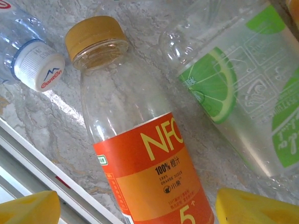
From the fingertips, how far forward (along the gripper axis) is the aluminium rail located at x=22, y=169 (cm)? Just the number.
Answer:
9.0
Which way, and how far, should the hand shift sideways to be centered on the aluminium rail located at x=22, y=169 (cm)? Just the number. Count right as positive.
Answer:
-11.3
